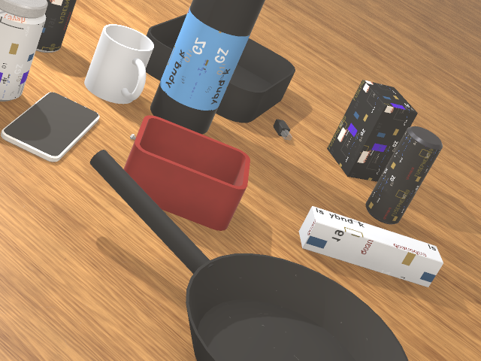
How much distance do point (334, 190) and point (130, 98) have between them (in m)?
0.314

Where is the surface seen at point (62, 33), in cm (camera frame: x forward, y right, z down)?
(128.8, -25.1, -20.7)

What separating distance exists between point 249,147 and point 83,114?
9.92 inches

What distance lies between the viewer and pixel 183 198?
41.47 inches

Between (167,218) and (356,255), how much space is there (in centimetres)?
29.1

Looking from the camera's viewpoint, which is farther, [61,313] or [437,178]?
[437,178]

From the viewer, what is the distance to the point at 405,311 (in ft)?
3.567

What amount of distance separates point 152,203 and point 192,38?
1.069 feet

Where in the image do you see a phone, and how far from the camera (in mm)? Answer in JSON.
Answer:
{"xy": [50, 126], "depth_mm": 1104}

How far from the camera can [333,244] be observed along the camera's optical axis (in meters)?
1.115

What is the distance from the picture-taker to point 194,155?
3.721 ft

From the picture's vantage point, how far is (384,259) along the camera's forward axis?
1132mm

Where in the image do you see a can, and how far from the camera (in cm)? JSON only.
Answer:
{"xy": [403, 174], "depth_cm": 122.3}

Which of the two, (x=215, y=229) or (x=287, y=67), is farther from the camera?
(x=287, y=67)

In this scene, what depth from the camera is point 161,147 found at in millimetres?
1132

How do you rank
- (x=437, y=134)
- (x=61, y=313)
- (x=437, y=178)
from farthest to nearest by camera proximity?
(x=437, y=134) → (x=437, y=178) → (x=61, y=313)

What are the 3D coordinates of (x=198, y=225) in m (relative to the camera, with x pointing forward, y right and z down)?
(1.066, -0.049, 0.052)

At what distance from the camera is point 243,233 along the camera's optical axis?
3.578 ft

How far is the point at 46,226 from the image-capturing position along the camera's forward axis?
3.100ft
